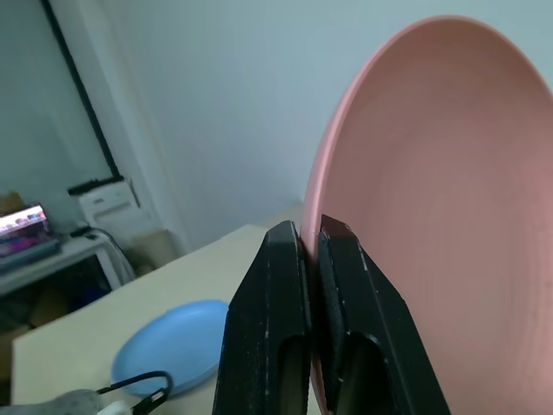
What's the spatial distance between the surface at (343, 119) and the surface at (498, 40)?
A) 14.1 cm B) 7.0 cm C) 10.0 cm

C) 10.0 cm

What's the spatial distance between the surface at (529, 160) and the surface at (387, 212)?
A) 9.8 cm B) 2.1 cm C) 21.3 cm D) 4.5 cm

A) 9.8 cm

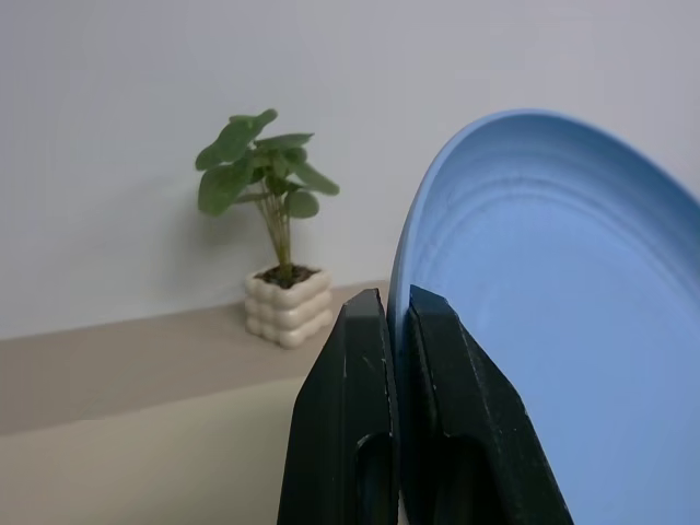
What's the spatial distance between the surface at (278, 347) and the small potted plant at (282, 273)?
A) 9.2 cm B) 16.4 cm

A) 9.2 cm

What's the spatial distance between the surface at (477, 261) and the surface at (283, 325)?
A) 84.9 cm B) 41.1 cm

B) 41.1 cm

